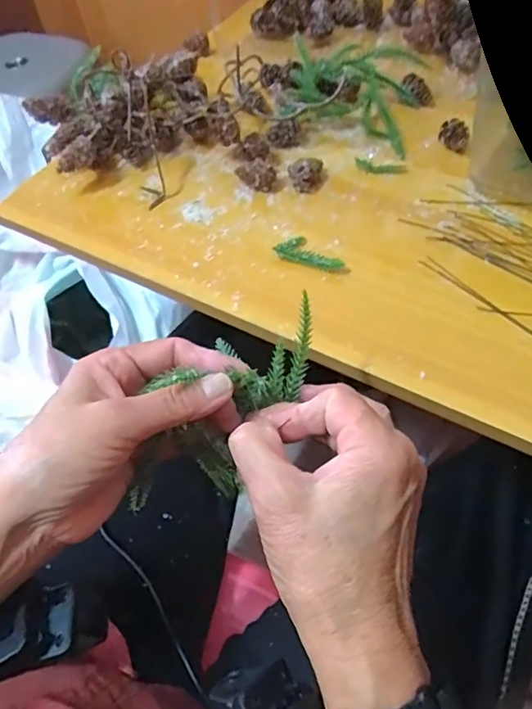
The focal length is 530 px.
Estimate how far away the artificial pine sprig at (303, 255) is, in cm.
40.4
